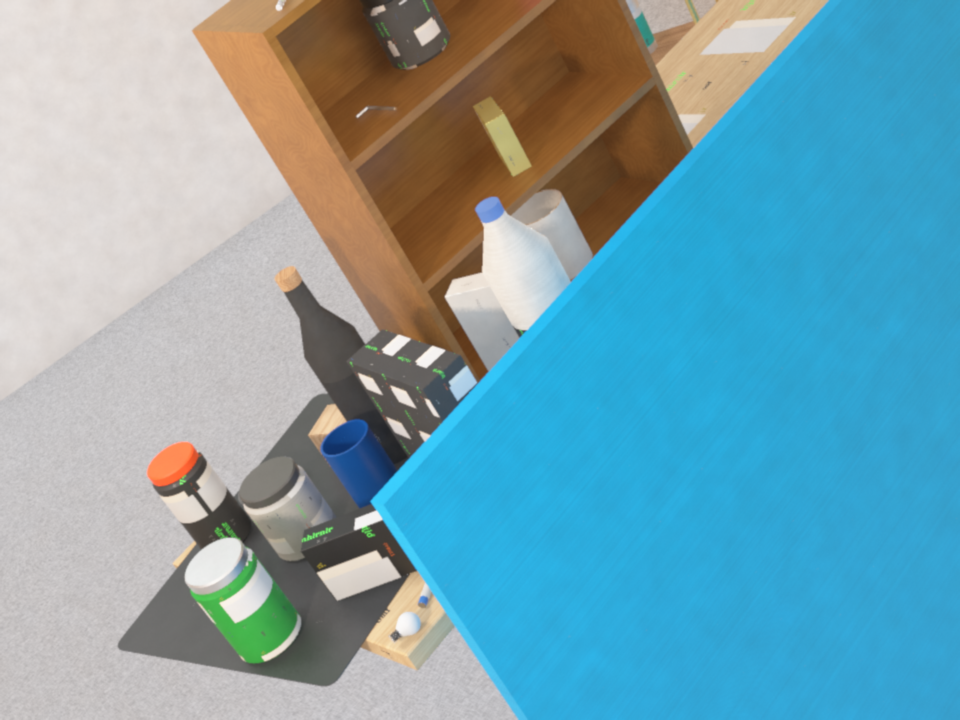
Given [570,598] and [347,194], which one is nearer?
[570,598]

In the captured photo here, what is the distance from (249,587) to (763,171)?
761mm

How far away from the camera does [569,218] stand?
221.1 cm

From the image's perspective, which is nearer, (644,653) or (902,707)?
(644,653)

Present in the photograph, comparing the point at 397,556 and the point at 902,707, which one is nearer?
the point at 397,556

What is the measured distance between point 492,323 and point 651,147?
45.8cm

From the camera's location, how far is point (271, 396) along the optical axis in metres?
4.423

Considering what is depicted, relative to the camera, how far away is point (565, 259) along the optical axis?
221.8 centimetres

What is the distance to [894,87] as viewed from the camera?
1.945 metres

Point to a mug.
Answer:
(358, 460)

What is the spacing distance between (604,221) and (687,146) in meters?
0.173

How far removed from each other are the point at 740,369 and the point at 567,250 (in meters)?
0.473

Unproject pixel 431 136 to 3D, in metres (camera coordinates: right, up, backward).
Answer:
(-0.067, 0.309, -2.185)

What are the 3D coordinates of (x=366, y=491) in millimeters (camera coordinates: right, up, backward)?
(-143, -166, -1991)

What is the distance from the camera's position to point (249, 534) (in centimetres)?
212.5

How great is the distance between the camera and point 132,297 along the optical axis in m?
5.357

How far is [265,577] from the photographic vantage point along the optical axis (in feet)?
6.111

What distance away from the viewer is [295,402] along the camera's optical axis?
433.3cm
